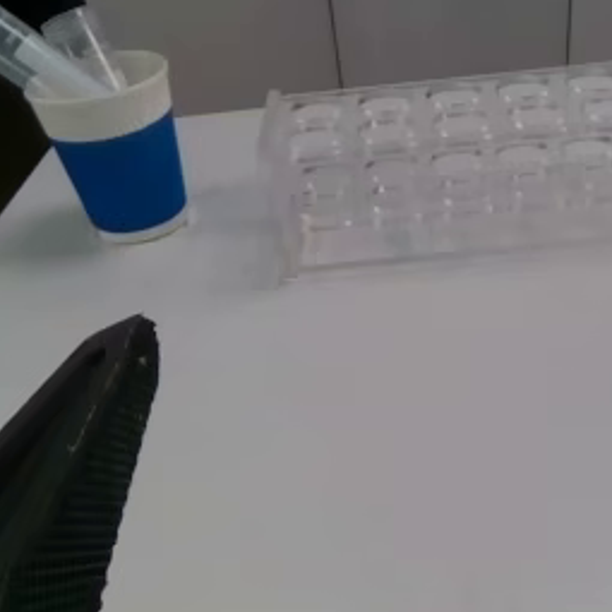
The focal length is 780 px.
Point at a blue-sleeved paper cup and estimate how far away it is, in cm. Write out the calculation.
Pixel: (114, 133)
Edges: (66, 168), (173, 134)
Apparent size = √((173 - 66)² + (168 - 134)²) = 112 px
True size ≈ 6.2 cm
Distance from the camera = focal length × true size / apparent size = 780 × 6.2 / 112 = 43.2 cm
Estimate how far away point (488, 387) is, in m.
0.338
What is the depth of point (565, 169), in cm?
39.3
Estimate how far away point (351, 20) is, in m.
1.319
